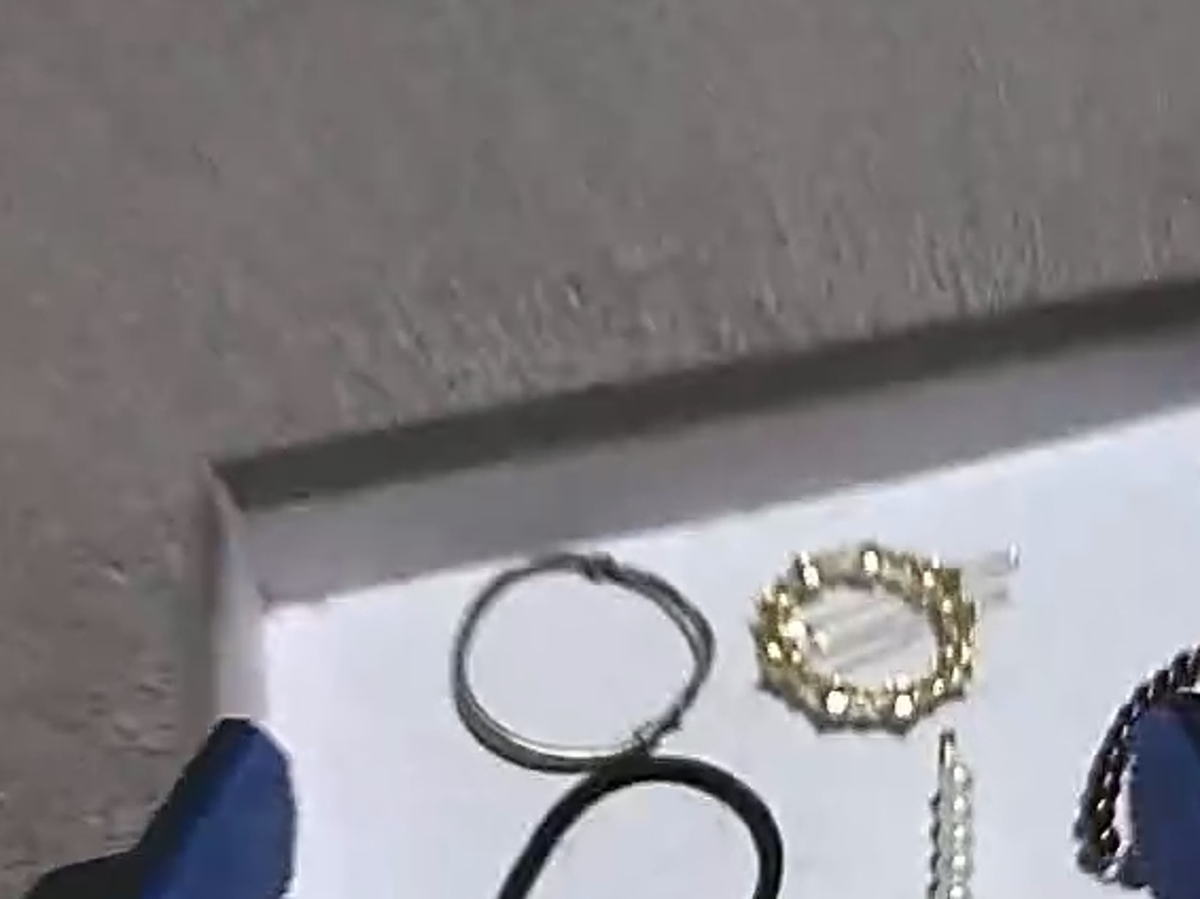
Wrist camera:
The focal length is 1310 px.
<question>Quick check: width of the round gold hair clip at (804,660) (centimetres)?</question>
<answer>Somewhere near 4.0 centimetres.</answer>
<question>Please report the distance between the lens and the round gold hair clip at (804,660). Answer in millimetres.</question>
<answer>It's 227 millimetres away.</answer>
